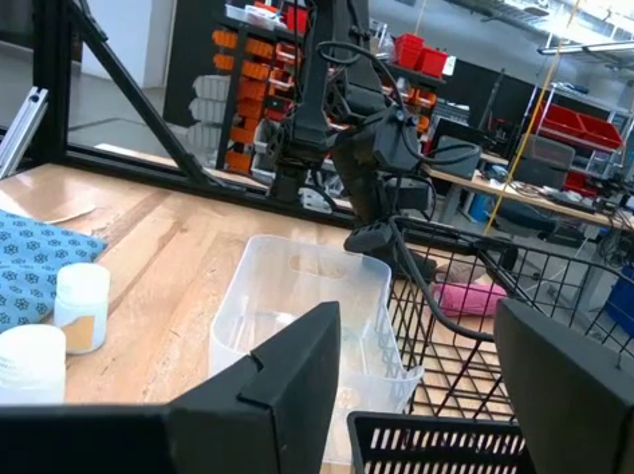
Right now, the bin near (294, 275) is 0.353 metres from the gripper tips.
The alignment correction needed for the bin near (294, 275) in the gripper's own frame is 0.094 metres left and 0.133 metres down.
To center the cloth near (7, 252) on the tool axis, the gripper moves 0.325 metres left and 0.080 metres down.
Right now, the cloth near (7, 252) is 0.414 metres from the gripper tips.
